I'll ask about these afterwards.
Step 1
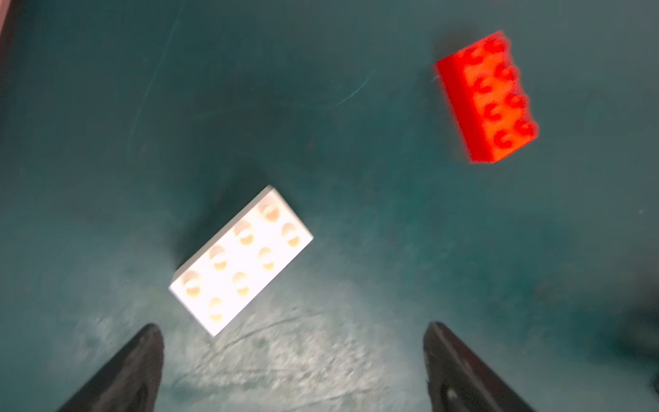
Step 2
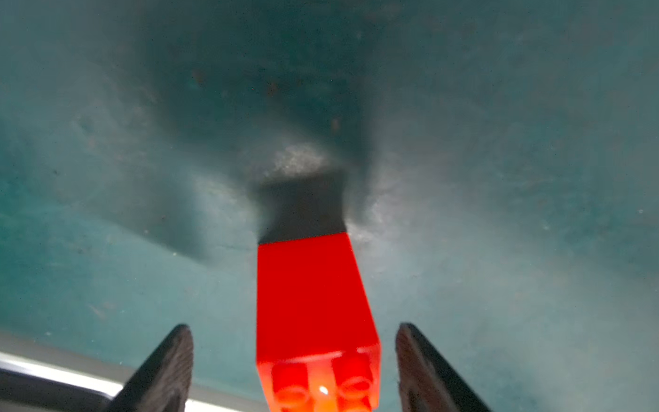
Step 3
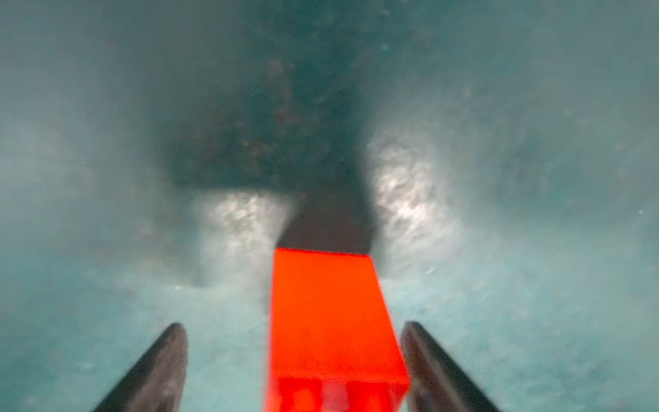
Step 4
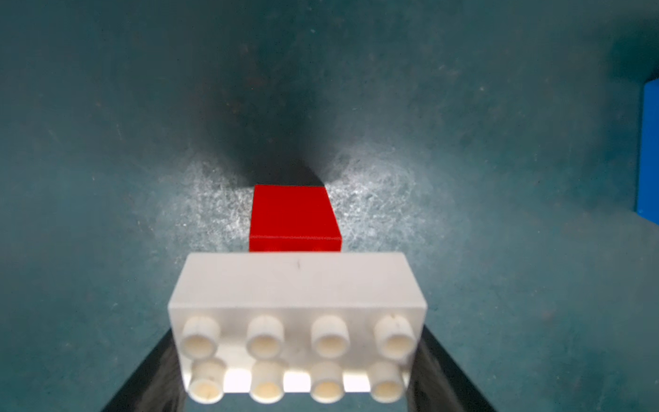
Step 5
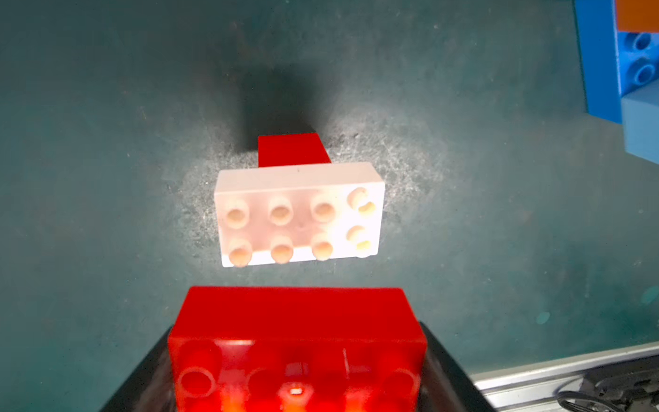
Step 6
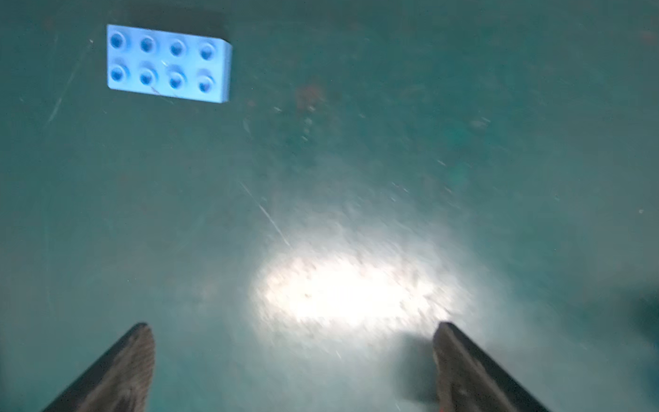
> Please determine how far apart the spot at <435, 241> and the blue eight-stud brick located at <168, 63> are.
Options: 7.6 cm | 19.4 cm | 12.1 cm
19.4 cm
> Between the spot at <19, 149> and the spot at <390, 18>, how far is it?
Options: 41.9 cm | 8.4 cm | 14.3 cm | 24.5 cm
24.5 cm
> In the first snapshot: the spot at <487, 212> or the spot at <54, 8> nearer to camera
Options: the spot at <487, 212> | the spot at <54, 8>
the spot at <54, 8>
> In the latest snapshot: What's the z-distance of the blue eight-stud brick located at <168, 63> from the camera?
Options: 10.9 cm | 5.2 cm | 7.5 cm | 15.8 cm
15.8 cm
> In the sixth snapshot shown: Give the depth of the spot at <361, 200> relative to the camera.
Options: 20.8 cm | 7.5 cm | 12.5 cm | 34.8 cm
20.8 cm
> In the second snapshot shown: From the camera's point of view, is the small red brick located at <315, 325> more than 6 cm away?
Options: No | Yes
Yes
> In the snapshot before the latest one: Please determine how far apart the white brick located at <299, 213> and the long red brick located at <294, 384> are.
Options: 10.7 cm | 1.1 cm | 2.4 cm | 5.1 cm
5.1 cm
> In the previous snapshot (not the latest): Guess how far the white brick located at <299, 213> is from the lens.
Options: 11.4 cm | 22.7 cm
11.4 cm
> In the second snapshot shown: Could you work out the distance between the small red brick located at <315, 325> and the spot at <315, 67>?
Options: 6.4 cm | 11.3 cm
6.4 cm
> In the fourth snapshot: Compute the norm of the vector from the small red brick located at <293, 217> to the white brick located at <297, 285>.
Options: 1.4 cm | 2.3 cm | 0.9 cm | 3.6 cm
3.6 cm
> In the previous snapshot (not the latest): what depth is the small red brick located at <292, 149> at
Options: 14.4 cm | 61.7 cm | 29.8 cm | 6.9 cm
14.4 cm
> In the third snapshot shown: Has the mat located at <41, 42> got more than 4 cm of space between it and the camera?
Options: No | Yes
Yes
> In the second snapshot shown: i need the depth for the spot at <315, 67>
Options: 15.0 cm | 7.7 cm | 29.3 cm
7.7 cm
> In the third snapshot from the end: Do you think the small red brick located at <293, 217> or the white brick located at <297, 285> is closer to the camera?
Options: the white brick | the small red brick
the white brick
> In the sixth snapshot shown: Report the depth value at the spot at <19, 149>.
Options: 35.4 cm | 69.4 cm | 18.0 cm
18.0 cm
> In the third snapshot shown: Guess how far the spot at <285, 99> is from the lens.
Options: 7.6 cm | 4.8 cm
7.6 cm
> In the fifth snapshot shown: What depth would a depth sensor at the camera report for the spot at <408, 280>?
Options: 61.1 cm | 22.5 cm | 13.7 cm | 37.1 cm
22.5 cm
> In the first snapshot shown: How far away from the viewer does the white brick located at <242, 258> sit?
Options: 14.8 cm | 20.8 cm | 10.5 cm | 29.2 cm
14.8 cm
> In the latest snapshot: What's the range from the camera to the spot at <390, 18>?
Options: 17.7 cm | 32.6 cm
17.7 cm
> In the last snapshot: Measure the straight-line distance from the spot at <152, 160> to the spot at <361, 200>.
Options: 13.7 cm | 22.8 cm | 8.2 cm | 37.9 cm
13.7 cm
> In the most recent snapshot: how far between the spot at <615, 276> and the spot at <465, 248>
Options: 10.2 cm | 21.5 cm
10.2 cm
